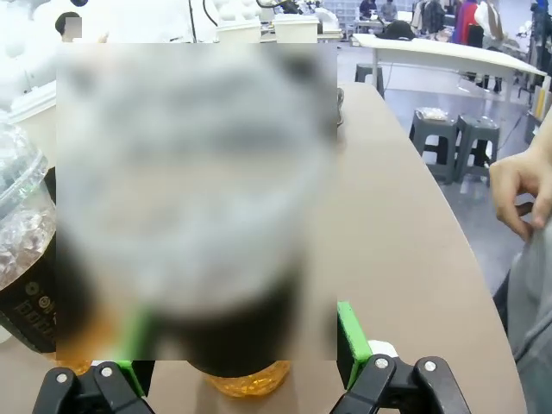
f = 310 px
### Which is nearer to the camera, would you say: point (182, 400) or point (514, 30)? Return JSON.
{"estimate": "point (182, 400)"}

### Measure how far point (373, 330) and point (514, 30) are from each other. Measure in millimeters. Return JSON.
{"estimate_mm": 6294}

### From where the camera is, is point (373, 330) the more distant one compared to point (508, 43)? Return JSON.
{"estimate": false}

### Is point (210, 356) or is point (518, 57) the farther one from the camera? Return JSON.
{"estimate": "point (518, 57)"}

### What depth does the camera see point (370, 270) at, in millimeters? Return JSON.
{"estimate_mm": 242}

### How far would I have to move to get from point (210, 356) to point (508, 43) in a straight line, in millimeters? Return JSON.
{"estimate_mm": 6222}

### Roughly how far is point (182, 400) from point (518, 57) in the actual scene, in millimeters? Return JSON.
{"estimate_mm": 5747}

